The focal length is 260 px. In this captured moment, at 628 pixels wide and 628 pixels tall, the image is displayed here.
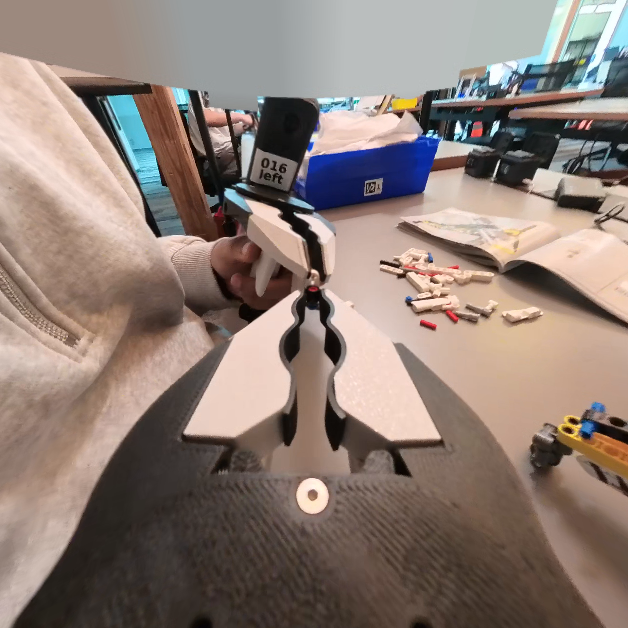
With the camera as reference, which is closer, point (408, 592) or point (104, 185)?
point (408, 592)

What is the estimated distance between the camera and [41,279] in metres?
0.134

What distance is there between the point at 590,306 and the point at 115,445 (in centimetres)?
41.7

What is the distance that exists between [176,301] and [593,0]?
26.246 feet

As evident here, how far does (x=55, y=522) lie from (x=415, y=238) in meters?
0.463

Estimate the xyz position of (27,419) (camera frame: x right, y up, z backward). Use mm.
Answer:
(-122, -45, -112)

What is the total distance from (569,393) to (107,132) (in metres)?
0.776

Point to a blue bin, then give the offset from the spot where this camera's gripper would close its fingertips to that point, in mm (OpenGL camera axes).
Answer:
(367,170), offset (107, 274, -375)

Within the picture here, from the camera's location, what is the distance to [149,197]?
3.275 m

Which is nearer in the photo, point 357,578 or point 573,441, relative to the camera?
point 357,578

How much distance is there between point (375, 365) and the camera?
84mm

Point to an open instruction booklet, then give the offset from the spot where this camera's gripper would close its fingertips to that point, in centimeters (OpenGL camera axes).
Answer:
[509,244], offset (25.2, 7.5, -18.7)

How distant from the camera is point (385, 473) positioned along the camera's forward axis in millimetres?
57

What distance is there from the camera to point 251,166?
244 millimetres

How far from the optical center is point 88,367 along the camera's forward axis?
0.143 meters

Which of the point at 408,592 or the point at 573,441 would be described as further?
the point at 573,441

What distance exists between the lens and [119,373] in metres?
0.179

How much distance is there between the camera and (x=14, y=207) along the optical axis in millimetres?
124

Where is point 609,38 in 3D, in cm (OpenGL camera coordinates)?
(473.2, 440.7, -421.4)
